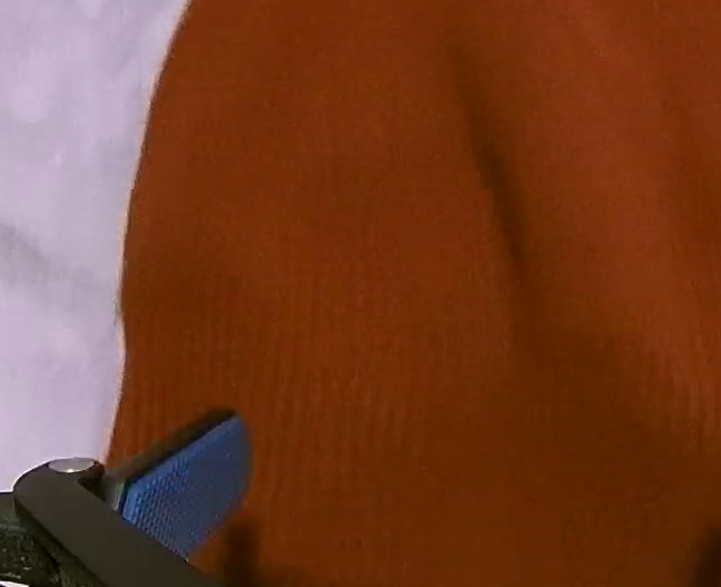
The range from the camera to the spot at (258, 544) is 192 mm.
The scene depth at the spot at (611, 537) is 178 mm.
The scene depth at the spot at (386, 59) is 233 mm.
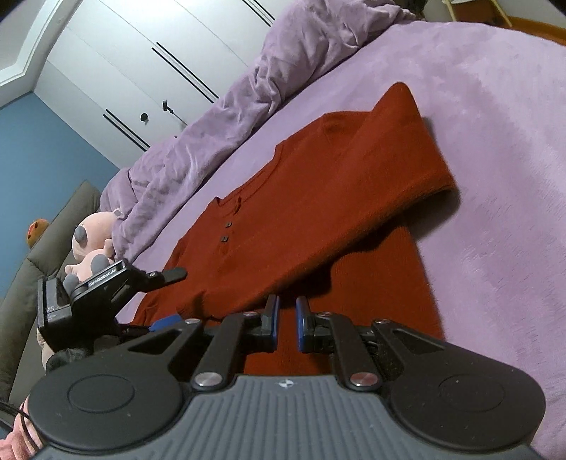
The range from the camera to the spot at (319, 172) is 307 mm.
The scene depth at the spot at (281, 165) is 406 mm.
The scene depth at the spot at (61, 256) is 1241 mm.
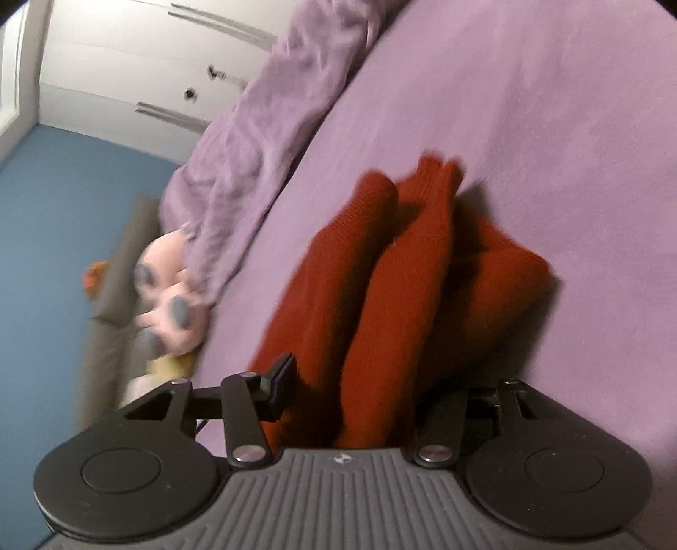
The range from the camera to the spot at (338, 163) is 401 mm.
The scene depth at the spot at (368, 206) is 117 mm.
The scene depth at the spot at (128, 174) is 1901 mm.
